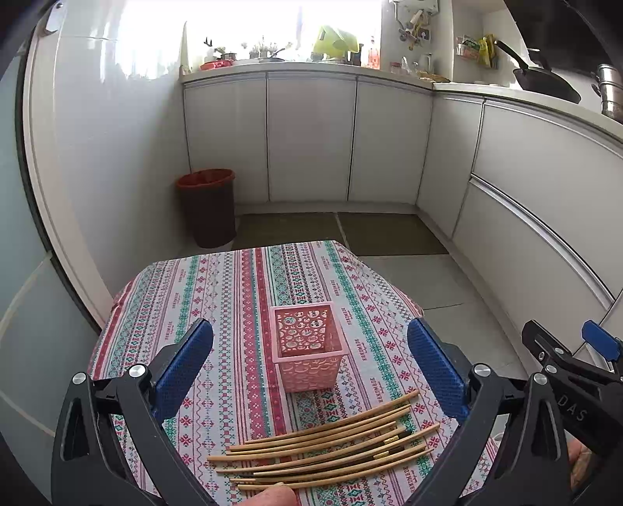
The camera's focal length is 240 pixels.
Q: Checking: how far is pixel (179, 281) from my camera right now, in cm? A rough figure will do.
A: Somewhere near 44 cm.
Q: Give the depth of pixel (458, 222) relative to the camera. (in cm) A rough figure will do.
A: Its depth is about 86 cm.
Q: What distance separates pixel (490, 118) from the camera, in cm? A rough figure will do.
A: Close to 56 cm.
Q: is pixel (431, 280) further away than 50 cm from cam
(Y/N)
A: Y
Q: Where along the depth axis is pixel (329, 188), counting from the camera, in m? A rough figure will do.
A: It's about 1.16 m away.
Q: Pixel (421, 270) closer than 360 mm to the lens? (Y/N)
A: N
